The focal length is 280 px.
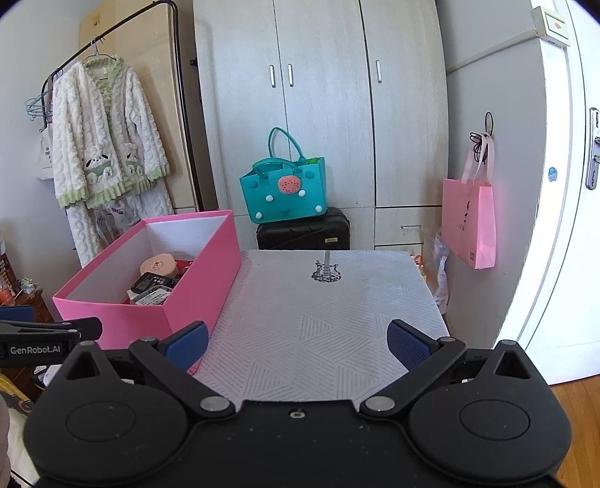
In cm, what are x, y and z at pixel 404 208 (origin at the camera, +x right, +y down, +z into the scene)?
(49.9, -23.9, 120.6)

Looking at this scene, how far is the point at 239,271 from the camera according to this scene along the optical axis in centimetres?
52.1

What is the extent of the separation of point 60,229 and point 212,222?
4.679ft

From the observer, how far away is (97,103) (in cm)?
79.0

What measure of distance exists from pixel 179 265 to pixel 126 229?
127.4cm

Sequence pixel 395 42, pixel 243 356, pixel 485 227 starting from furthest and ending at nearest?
pixel 395 42 → pixel 485 227 → pixel 243 356

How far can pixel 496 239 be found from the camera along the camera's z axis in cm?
71.7

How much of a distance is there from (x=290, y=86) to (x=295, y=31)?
0.258 m

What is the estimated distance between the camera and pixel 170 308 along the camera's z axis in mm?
274

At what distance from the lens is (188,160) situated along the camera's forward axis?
126.5 cm

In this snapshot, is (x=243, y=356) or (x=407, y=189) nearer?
(x=243, y=356)

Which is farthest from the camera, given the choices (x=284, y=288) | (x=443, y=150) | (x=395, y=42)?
(x=443, y=150)

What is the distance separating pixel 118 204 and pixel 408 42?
164.1 cm

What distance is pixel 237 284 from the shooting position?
1.602 ft

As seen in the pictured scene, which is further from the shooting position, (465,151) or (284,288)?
(465,151)

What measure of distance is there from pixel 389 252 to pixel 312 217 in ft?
1.917

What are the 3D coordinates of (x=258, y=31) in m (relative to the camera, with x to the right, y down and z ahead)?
(-0.156, -0.946, 0.864)

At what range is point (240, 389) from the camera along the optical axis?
0.295 metres

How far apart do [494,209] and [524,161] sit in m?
0.206

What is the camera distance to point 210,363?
1.090 feet

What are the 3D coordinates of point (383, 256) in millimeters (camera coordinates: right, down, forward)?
(173, -10, 537)

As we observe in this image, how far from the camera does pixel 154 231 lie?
53.7cm

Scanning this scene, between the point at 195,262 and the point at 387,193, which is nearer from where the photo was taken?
the point at 195,262
